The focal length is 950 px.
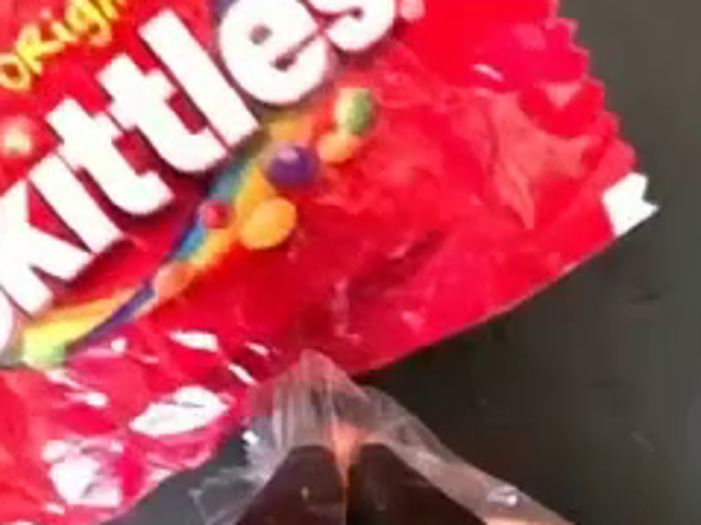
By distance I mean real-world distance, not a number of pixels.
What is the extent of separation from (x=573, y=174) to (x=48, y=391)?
0.181 feet

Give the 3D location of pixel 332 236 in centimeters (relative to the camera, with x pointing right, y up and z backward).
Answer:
(-0.2, 0.2, -9.2)

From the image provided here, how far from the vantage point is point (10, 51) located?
82 millimetres

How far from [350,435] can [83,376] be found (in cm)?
3.0

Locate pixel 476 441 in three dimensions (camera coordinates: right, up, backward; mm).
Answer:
(15, -21, -115)

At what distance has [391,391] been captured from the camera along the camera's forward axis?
11.2 cm

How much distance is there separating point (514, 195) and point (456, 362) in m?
0.026

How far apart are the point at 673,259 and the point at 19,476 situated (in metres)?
0.076

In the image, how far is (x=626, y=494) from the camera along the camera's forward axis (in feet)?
0.392

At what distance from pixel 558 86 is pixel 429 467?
4.7cm

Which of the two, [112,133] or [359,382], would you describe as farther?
[359,382]

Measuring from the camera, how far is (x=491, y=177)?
0.092 metres

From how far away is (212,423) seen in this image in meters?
0.098

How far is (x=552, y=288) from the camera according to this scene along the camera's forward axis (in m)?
0.110

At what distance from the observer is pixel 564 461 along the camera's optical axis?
4.61 inches

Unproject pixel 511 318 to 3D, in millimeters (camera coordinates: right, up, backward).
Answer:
(18, -6, -111)

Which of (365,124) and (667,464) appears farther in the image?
(667,464)

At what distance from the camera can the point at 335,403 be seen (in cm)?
10.2

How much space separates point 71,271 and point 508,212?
0.042 meters

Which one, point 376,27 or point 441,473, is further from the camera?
point 441,473

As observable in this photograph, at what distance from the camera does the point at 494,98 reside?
0.297ft
